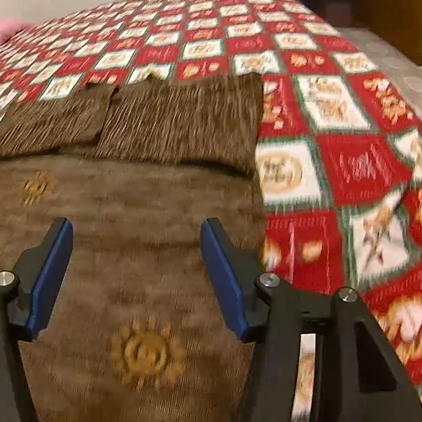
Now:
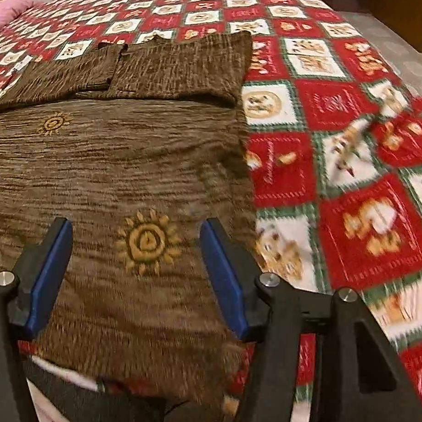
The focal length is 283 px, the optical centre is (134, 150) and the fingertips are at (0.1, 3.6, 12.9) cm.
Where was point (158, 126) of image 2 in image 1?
[156, 205]
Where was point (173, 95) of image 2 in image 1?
[173, 160]
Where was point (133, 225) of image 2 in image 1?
[129, 334]
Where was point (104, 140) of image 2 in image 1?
[92, 220]
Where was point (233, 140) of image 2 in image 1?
[247, 231]
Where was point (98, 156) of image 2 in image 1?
[85, 242]
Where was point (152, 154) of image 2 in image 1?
[149, 245]
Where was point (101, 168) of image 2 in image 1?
[90, 257]
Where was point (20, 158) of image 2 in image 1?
out of view
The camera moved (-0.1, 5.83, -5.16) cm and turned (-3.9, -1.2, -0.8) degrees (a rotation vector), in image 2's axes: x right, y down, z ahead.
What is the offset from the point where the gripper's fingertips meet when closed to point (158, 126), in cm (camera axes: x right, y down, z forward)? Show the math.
Same point in image 1: (156, 205)
Lens distortion: small
Without the rotation = (156, 205) rotated by (3.9, 1.2, 0.8) degrees = (161, 186)
Disparity in y = 186 - 126 = 60 px
Pixels from centre = 186 - 150 = 36 px
Depth = (focal length · move down - pixels from centre · move ahead) / disparity = (283 · 5.83 - 36 · (-5.16)) / 60 = (1649.89 - (-185.76)) / 60 = 1835.65 / 60 = 30.6 cm
Right of the camera = (x - centre x) · depth / focal length = (158 - 134) · 30.6 / 283 = 2.6 cm
Down from the camera = (y - centre y) · depth / focal length = (126 - 150) · 30.6 / 283 = -2.6 cm
From the fingertips = (right, down, depth) - fingertips = (2.6, -2.6, 30.6) - (0.1, 3.6, 12.9) = (2.5, -6.2, 17.7) cm
Would the fingertips close on that exact spot? no
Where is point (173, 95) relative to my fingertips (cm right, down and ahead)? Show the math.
Same point in image 1: (173, 160)
Lens distortion: small
Without the rotation = (173, 160) rotated by (3.9, 1.2, 0.8) degrees = (179, 141)
Disparity in y = 141 - 95 = 46 px
Pixels from centre = 141 - 150 = -9 px
Depth = (focal length · move down - pixels from centre · move ahead) / disparity = (283 · 5.83 - (-9) · (-5.16)) / 46 = (1649.89 - 46.44) / 46 = 1603.45 / 46 = 34.9 cm
Right of the camera = (x - centre x) · depth / focal length = (173 - 134) · 34.9 / 283 = 4.8 cm
Down from the camera = (y - centre y) · depth / focal length = (95 - 150) · 34.9 / 283 = -6.8 cm
From the fingertips = (right, down, depth) - fingertips = (4.8, -6.8, 34.9) - (0.1, 3.6, 12.9) = (4.7, -10.4, 22.0) cm
Would the fingertips close on that exact spot? no
